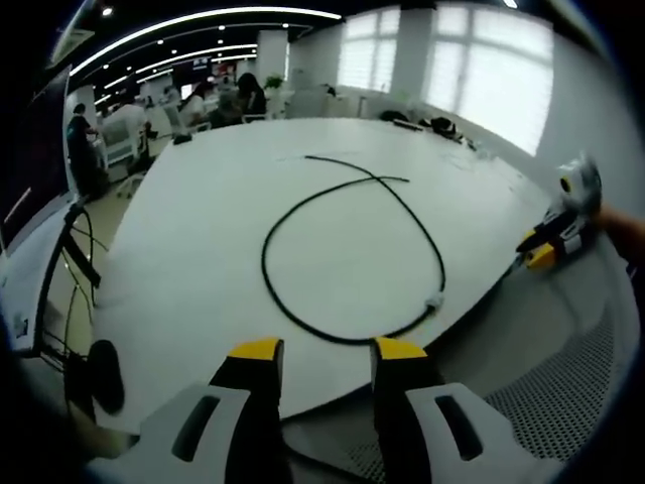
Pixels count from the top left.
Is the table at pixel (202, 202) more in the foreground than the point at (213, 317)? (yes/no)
No
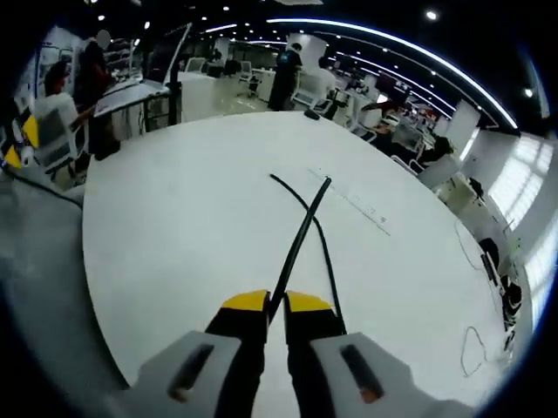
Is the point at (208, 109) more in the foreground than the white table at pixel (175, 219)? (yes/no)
No
